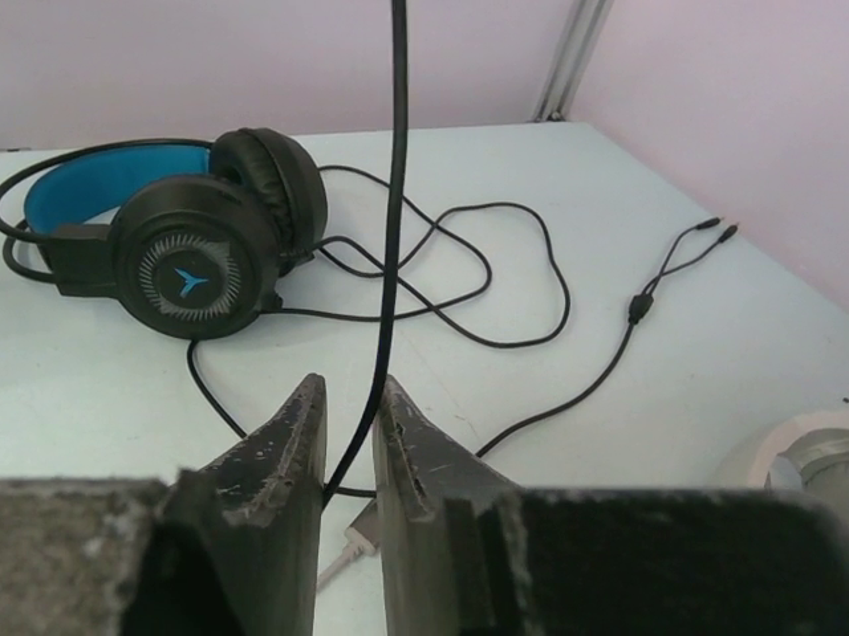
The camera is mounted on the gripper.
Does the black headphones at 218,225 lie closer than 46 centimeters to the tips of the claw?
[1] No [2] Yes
[2] Yes
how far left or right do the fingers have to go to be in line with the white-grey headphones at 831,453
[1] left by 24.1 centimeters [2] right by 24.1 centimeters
[2] right by 24.1 centimeters
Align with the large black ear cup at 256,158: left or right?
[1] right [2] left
[2] left
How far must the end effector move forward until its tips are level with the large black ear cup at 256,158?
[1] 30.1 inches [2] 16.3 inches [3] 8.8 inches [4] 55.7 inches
[3] 8.8 inches
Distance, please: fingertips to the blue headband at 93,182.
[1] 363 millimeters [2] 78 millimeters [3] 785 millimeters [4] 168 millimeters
[1] 363 millimeters
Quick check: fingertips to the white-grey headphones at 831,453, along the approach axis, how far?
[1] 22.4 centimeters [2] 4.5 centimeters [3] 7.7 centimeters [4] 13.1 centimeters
[2] 4.5 centimeters
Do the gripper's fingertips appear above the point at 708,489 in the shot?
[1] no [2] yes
[2] yes
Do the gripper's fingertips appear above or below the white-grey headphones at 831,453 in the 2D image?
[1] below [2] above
[2] above
